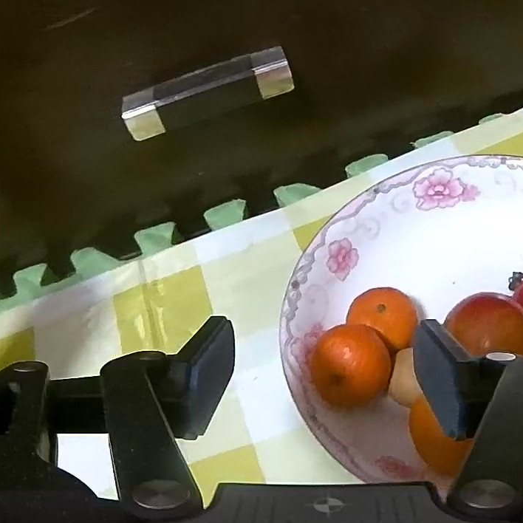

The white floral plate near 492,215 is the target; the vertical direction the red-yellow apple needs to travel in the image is up.
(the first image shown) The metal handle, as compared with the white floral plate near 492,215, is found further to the left in the image.
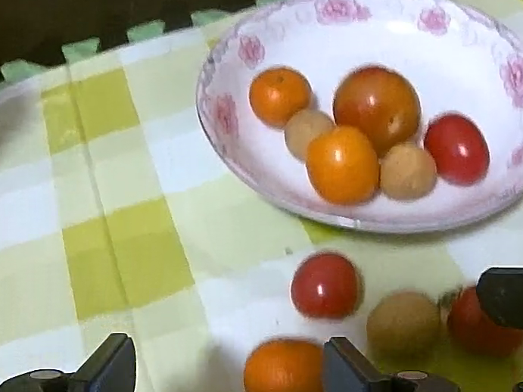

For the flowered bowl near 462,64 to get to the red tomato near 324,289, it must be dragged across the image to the left.
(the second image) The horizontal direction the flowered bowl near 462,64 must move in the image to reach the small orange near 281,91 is left.
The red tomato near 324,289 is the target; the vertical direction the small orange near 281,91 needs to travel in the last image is down.
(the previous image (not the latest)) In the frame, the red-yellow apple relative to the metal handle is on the right.
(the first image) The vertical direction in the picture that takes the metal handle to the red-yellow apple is down.
